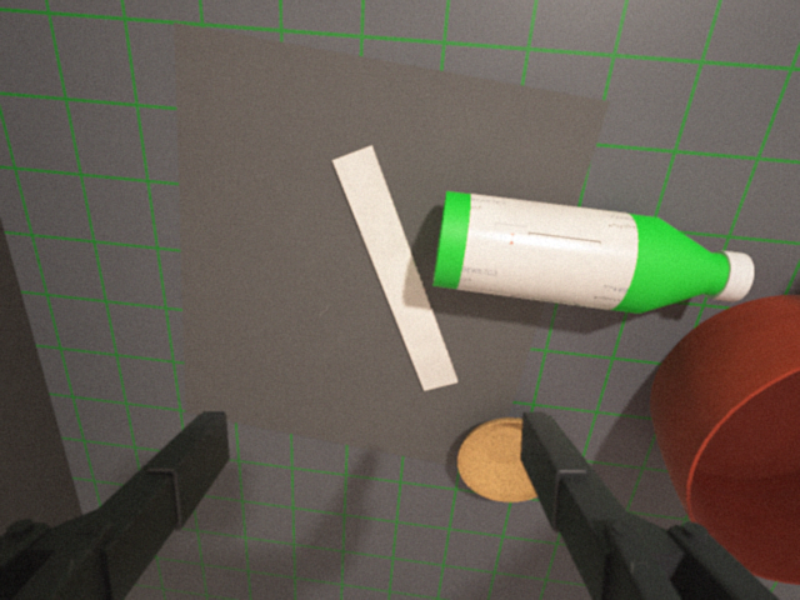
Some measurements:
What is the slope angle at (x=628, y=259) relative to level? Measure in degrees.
21
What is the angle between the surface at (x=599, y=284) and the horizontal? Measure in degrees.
12
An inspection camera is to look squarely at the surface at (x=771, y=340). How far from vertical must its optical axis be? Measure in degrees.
85
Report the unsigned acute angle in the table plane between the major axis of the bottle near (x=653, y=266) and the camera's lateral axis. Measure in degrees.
6
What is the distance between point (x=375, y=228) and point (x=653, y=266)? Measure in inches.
6.8
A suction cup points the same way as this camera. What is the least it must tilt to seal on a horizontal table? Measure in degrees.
24
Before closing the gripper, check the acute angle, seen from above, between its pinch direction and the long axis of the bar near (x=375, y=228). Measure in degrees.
70
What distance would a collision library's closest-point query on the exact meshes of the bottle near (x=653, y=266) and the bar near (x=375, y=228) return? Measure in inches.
0.7
